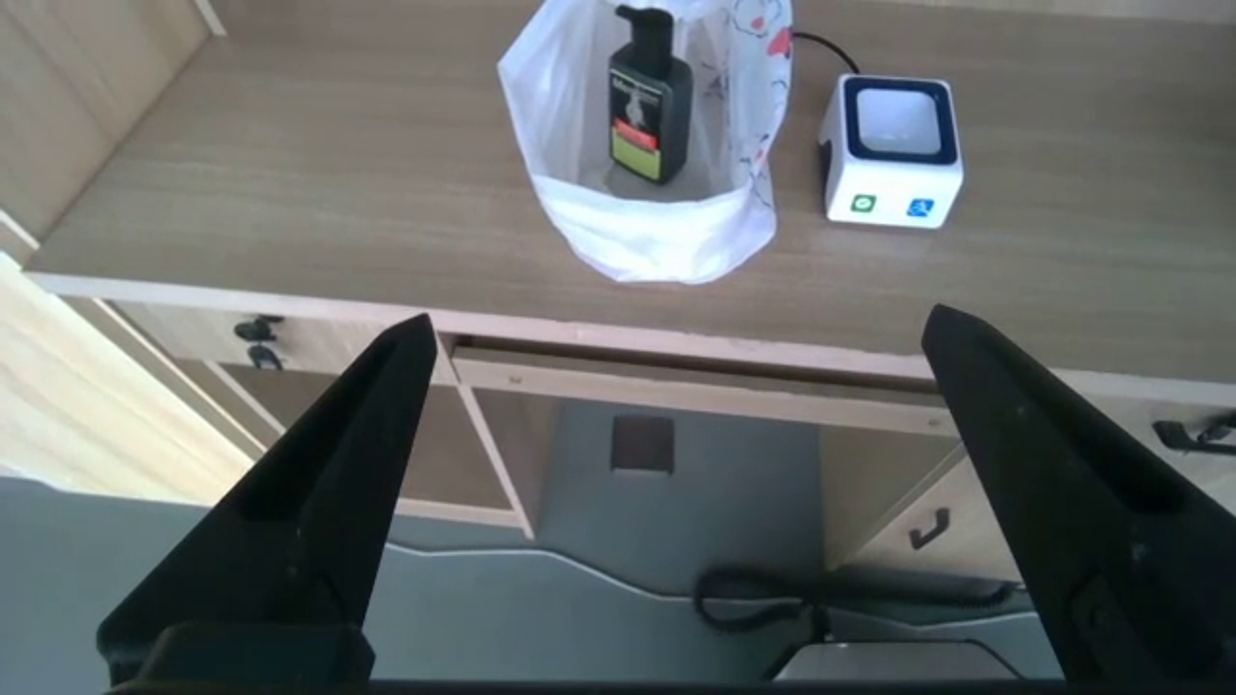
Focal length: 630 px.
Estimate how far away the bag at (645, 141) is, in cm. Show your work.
True span ≈ 17.8 cm
Endpoints: (518, 141), (773, 141)
Apparent span = 773 - 518 = 255 px
Distance from the camera = focal length · true span / apparent span = 630 · 17.8 / 255 = 44.0 cm
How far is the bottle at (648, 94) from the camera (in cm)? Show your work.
True span ≈ 6.3 cm
Endpoints: (611, 94), (692, 94)
Apparent span = 692 - 611 = 81 px
Distance from the camera = focal length · true span / apparent span = 630 · 6.3 / 81 = 49.0 cm
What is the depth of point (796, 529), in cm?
109.8
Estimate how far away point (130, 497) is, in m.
1.077
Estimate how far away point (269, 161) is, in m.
0.548
